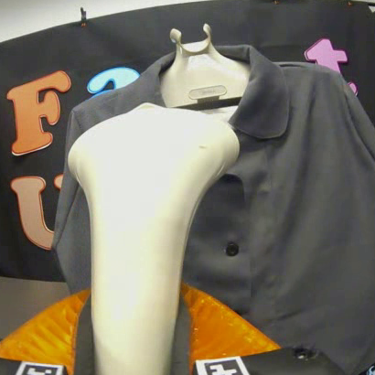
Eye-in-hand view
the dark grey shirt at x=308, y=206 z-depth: 12.9 in
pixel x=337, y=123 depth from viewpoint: 13.0 in
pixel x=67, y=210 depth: 13.6 in
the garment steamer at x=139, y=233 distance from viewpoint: 4.6 in
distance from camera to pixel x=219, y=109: 14.2 in
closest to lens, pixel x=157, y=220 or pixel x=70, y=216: pixel x=157, y=220
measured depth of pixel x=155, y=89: 13.9 in
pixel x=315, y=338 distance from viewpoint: 12.0 in
